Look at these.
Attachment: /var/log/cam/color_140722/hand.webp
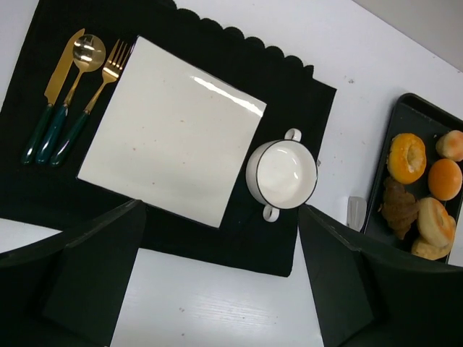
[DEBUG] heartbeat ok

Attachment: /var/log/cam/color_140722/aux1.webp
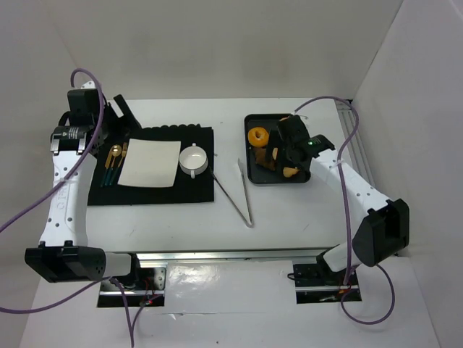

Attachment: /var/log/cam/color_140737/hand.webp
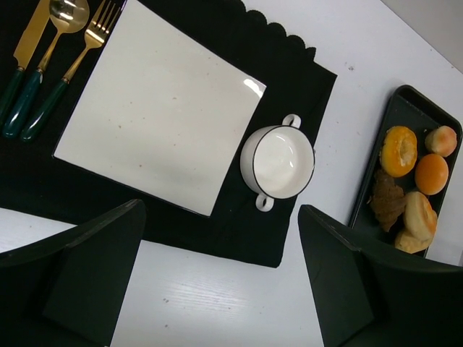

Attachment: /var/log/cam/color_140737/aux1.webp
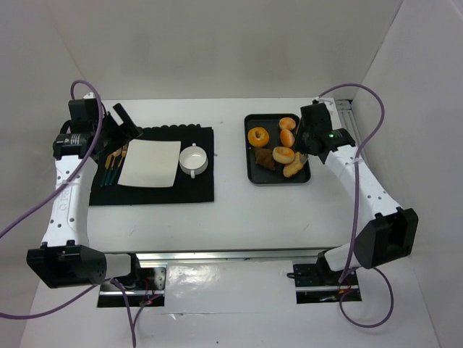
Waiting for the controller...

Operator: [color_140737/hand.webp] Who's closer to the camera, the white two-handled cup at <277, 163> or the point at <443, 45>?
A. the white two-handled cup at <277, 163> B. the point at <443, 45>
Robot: A. the white two-handled cup at <277, 163>
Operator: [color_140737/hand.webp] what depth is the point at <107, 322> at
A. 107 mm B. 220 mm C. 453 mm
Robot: A. 107 mm
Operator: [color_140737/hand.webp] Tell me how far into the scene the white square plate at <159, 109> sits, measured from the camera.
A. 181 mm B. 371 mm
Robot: B. 371 mm
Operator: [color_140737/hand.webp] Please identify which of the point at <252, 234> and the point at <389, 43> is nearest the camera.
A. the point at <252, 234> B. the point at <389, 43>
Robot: A. the point at <252, 234>
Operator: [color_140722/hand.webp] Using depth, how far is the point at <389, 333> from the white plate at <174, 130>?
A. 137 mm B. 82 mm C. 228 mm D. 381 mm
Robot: D. 381 mm
